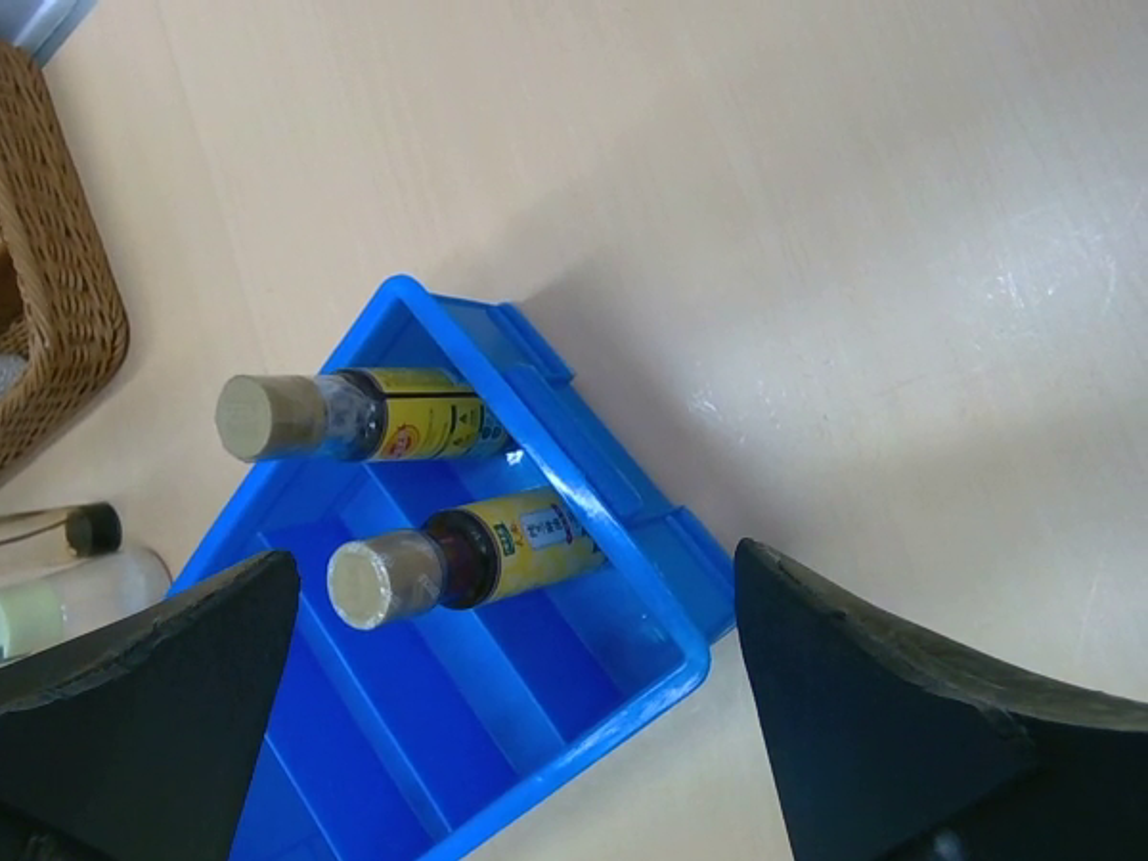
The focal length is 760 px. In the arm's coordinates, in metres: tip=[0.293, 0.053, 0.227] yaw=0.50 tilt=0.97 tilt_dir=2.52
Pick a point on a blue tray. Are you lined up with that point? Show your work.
Blue tray: at (479, 708)
Spot straight below the gripper: (781, 491)
Offset right in the picture ≈ -0.157 m
Offset up in the picture ≈ -0.121 m
Picture right, in the arm's axes = (cos(yaw), sin(yaw)) = (cos(0.50), sin(0.50)) = (0.878, 0.479)
Picture up, in the arm's axes = (-sin(yaw), cos(yaw)) = (-0.479, 0.878)
Move = offset right × picture right + offset up × picture up = -0.157 × (0.878, 0.479) + (-0.121) × (-0.479, 0.878) = (-0.080, -0.181) m
Target = tip + move = (0.293, 0.053) + (-0.080, -0.181) = (0.213, -0.128) m
Distance to move = √((-0.080)² + (-0.181)²) = 0.198 m
Lined up (within 0.02 m)? 0.198 ≥ 0.02, so no
